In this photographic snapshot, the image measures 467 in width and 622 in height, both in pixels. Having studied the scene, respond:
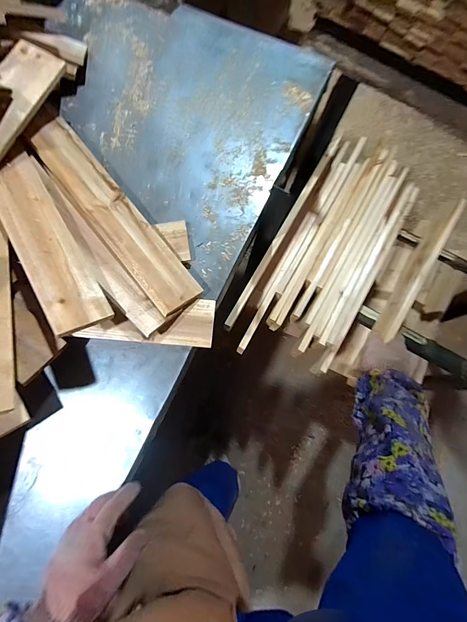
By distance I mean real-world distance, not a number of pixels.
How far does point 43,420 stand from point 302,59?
0.844m

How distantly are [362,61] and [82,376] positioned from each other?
168.4 centimetres

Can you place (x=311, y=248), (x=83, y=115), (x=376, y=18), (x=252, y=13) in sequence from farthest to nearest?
1. (x=376, y=18)
2. (x=252, y=13)
3. (x=311, y=248)
4. (x=83, y=115)

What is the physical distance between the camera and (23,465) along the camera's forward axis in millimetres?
510

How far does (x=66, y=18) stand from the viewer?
0.645m

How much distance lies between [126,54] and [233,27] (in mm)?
236

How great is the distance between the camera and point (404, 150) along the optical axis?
1398mm

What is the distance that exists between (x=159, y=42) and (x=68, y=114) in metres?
0.251

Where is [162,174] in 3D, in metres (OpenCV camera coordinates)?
(-0.138, -0.268, 0.614)

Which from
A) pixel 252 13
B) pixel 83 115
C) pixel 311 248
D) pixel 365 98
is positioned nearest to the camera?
pixel 83 115

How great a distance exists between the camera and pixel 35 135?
539 millimetres

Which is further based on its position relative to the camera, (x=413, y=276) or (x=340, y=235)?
(x=340, y=235)

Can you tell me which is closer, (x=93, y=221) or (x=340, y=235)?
(x=93, y=221)

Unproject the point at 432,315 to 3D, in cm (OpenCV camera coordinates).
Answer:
(61.7, 0.9, 101.1)

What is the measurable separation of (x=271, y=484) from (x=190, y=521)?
23.73 inches

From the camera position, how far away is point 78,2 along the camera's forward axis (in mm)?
656

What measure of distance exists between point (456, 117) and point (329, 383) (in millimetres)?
1396

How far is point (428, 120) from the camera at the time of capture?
137.4 cm

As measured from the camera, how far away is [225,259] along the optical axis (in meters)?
0.583

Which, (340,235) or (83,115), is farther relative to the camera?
(340,235)

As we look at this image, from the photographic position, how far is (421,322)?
1.021 m

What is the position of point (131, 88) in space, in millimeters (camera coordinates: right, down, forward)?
(-208, -457, 633)

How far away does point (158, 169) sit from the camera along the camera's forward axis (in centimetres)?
61.4
